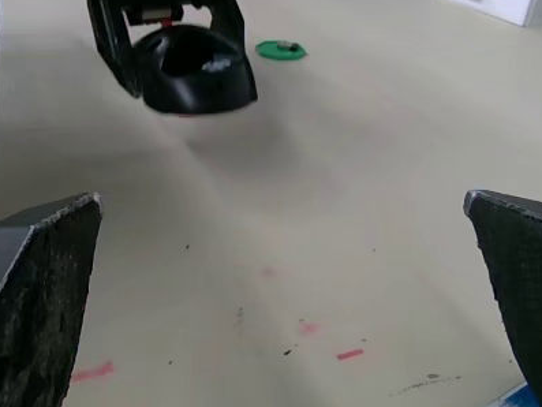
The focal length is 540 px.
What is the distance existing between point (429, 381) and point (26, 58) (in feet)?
1.362

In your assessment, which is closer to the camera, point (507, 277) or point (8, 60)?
point (507, 277)

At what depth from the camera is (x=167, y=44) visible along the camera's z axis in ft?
0.906

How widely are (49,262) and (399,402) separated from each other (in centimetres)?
16.3

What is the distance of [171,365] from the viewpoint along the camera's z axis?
206 millimetres

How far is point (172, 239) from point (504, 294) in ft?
0.630

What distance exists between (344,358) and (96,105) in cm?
26.5

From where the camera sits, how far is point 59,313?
7.8 cm

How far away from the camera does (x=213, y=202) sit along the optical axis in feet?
0.974

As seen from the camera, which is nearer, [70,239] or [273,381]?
[70,239]

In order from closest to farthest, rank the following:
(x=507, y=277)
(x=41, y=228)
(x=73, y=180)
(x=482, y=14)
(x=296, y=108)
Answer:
(x=41, y=228) → (x=507, y=277) → (x=73, y=180) → (x=296, y=108) → (x=482, y=14)

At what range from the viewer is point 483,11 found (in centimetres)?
77.0

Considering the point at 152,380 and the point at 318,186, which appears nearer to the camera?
the point at 152,380

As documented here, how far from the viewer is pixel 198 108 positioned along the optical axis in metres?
0.268

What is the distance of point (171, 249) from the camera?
260 millimetres

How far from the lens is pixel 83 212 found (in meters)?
0.094

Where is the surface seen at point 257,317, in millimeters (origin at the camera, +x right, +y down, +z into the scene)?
(-6, 47, 232)

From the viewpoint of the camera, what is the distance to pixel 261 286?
247 millimetres

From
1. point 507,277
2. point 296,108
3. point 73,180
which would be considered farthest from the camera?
point 296,108

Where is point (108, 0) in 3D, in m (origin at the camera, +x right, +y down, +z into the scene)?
(-0.090, -0.112, 0.289)

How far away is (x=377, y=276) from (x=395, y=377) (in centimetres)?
5.9

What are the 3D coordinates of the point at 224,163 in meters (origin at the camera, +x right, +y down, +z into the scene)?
(-0.029, -0.025, 0.336)
